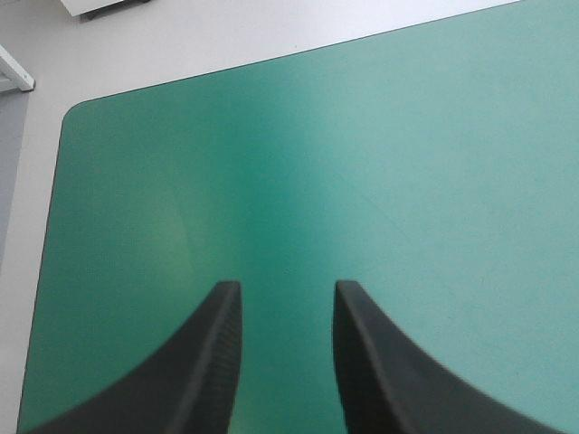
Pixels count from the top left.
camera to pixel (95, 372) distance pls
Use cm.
47.3 cm
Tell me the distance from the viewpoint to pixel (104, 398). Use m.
0.067 m
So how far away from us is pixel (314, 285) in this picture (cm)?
47.2 cm
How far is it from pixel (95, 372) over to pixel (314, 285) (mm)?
247 mm
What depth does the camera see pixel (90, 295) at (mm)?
518 mm
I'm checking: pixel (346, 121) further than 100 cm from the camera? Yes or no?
no
